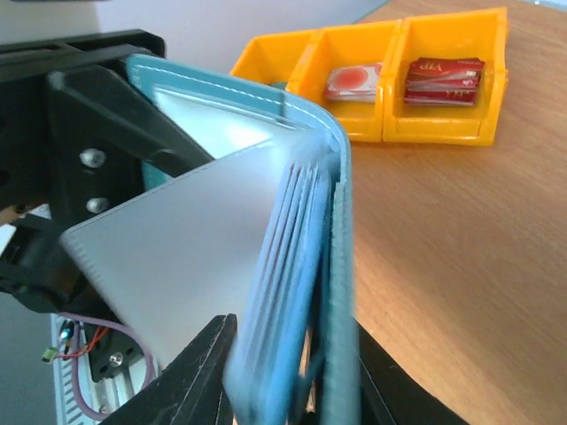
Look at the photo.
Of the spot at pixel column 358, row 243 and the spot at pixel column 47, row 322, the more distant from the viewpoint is the spot at pixel column 47, row 322.
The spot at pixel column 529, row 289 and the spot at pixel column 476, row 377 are 9 centimetres apart.
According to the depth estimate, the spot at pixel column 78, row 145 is 11 centimetres from the camera.
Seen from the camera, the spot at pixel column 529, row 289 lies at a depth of 31 centimetres.
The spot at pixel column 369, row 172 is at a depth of 44 centimetres.
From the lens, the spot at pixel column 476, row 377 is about 29 centimetres away.
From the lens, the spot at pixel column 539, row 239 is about 33 centimetres away.
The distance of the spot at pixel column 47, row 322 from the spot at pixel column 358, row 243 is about 43 centimetres.
